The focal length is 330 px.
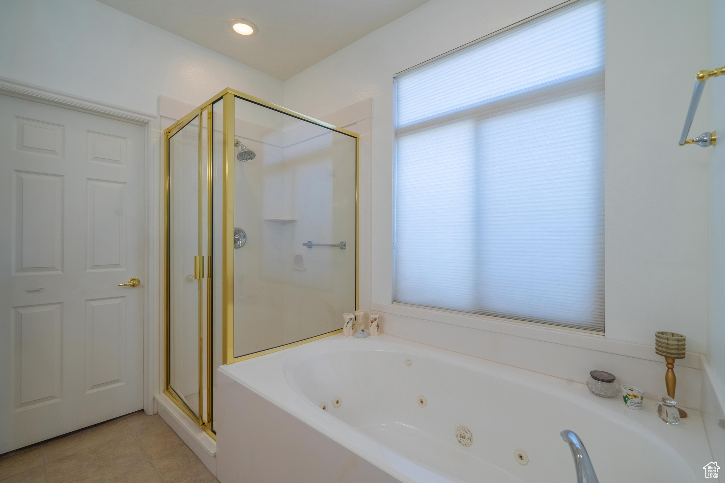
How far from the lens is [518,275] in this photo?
1673 mm

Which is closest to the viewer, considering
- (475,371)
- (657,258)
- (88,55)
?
(657,258)

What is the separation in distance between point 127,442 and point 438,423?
5.84 ft

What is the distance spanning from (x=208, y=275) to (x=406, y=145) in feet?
4.62

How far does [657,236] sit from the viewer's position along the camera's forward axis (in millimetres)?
1298

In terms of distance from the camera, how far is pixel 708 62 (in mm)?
1193

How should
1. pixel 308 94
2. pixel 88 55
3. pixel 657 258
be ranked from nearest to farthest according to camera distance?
pixel 657 258
pixel 88 55
pixel 308 94

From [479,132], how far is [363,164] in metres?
0.81

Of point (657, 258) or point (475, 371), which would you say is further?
point (475, 371)

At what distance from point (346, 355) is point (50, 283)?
1774mm

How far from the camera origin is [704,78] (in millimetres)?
738

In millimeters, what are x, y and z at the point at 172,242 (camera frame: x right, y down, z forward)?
(-1270, 10, 2201)

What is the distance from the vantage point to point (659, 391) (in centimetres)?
128

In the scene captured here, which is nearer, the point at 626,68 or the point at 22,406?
the point at 626,68

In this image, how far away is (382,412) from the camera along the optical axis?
1809 mm

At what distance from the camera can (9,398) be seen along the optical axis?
5.90 ft

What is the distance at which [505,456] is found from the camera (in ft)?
4.66

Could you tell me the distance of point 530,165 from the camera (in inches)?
64.4

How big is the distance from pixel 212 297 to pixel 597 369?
5.94 ft

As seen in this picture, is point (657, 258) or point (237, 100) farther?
point (237, 100)

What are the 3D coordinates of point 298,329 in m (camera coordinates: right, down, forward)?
(-0.39, 0.53, 1.99)

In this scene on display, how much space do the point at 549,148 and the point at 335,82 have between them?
1.66m

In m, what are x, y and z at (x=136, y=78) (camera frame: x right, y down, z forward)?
(-1.48, -1.06, 2.16)
